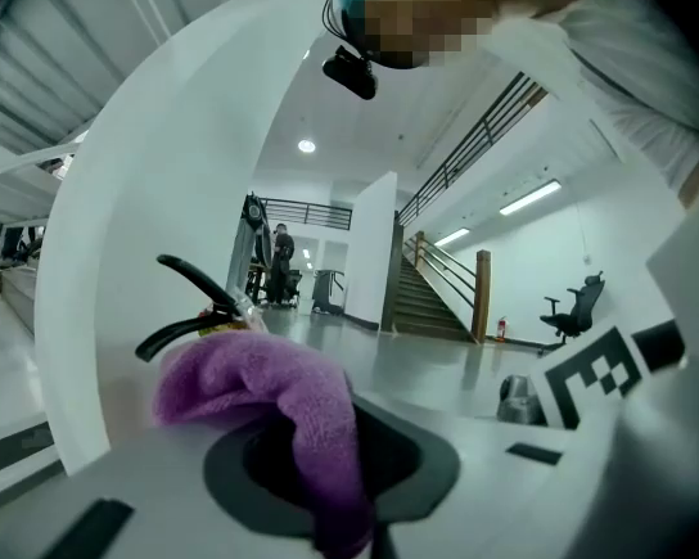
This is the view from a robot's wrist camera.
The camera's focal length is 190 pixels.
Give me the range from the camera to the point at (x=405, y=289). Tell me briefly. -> The point at (x=405, y=289) is at a depth of 315.9 cm.
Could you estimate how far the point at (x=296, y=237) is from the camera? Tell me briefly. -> The estimated depth of the point at (x=296, y=237) from the camera is 582.4 cm.
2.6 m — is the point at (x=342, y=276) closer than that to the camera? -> no
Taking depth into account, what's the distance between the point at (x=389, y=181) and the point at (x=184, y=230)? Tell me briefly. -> Measured in 3D, the distance from the point at (x=389, y=181) to the point at (x=184, y=230) is 269.1 cm.
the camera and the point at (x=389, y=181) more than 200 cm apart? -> yes
